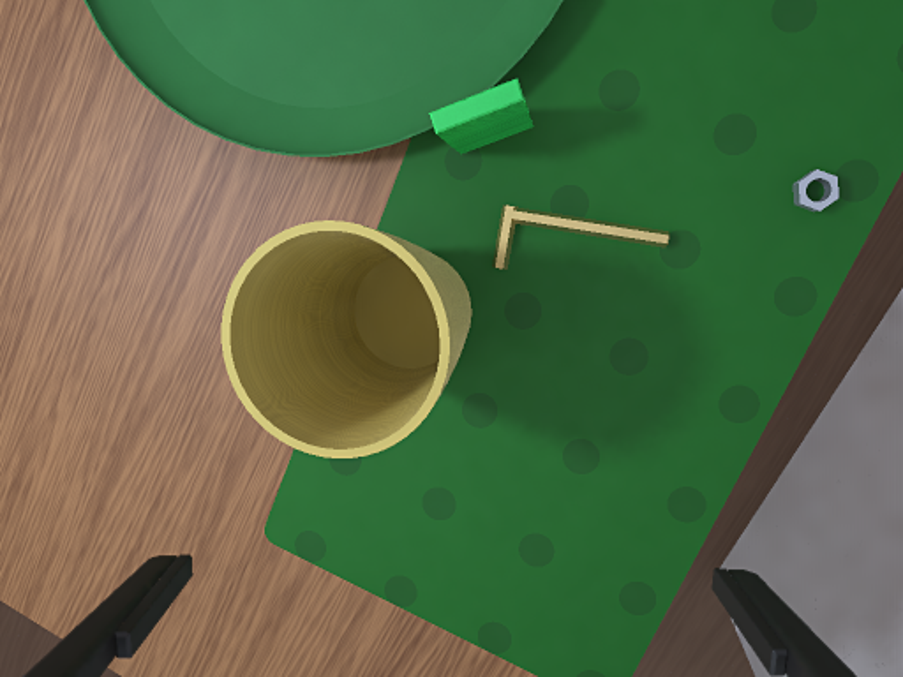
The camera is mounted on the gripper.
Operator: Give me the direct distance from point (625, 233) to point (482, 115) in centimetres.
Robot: 9.4
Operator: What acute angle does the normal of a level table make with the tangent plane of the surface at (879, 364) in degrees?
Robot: 0
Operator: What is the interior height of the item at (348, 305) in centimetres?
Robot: 11.0
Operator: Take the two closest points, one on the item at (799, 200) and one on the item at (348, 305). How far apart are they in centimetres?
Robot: 15.6
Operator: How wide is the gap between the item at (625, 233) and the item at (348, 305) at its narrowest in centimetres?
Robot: 1.6
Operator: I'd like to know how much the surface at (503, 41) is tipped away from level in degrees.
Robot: 22
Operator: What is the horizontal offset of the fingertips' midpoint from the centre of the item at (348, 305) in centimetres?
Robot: 6.8
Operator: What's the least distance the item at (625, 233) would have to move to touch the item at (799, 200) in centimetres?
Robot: 5.7
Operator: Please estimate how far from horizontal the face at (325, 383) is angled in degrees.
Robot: 85
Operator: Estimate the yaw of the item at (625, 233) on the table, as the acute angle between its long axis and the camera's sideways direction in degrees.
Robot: 9
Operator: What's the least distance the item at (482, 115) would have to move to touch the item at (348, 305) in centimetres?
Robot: 4.5
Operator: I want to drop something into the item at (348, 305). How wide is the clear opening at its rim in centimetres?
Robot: 7.8
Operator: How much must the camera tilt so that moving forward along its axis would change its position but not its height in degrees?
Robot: 77
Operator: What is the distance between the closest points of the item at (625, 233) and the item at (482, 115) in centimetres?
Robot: 3.1
